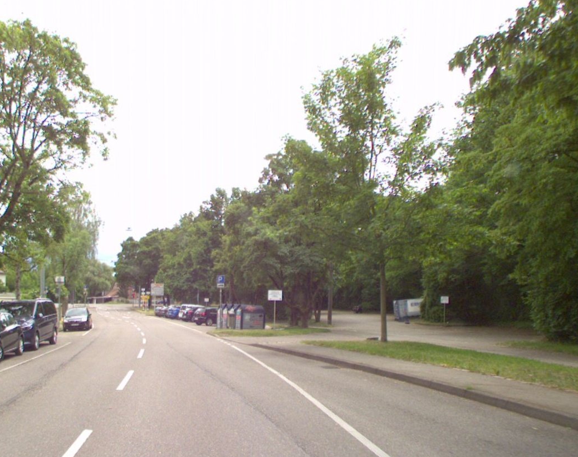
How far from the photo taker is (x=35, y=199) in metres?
20.7

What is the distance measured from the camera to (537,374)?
11.6 m

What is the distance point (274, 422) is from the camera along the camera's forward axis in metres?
6.95

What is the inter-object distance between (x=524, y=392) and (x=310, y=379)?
12.4ft

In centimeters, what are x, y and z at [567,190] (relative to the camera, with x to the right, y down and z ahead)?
(899, -108, 2049)

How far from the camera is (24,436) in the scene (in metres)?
5.76

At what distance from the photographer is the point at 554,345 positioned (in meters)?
20.8

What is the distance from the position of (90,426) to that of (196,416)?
1.50 metres

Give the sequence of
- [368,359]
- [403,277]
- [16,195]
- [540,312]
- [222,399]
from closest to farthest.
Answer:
1. [222,399]
2. [368,359]
3. [16,195]
4. [540,312]
5. [403,277]

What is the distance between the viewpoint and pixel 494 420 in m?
7.44

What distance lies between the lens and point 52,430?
20.2ft

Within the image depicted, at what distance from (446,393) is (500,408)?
4.30 feet

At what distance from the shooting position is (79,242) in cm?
5374

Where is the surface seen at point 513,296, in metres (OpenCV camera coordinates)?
(15.24, 4.99, 41.29)

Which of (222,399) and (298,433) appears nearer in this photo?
(298,433)

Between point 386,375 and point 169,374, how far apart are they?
15.2 feet

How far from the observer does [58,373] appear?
37.5 ft

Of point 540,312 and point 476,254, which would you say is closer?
point 540,312

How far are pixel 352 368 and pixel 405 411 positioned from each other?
16.7 feet

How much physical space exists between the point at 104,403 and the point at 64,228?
1566 centimetres

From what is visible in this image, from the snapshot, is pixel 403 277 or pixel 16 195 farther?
pixel 403 277

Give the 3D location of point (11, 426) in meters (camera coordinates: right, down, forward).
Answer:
(-3.60, 2.50, 6.23)

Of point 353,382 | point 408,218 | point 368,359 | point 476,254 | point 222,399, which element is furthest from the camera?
point 476,254
